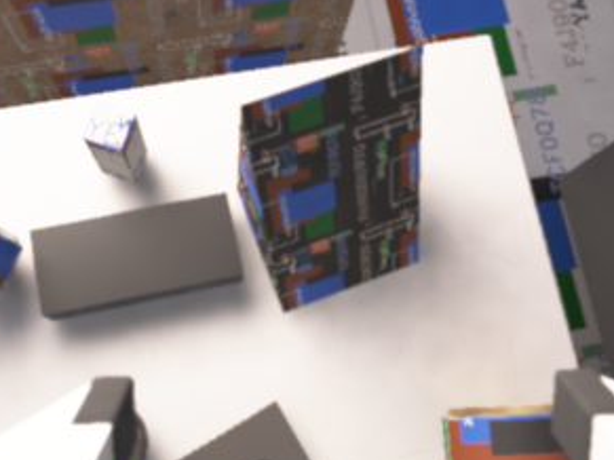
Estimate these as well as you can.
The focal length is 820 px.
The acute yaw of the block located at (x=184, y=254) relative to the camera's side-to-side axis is 13°.
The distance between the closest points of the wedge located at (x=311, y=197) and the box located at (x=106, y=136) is 0.062 metres.
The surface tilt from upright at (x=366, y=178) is 28°.
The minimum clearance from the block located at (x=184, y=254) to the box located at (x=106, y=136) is 0.024 metres.
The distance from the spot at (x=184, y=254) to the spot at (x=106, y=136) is 0.083 metres.
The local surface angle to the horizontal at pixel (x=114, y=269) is 0°.
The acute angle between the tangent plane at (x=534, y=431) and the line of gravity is 87°.
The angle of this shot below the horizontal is 77°.
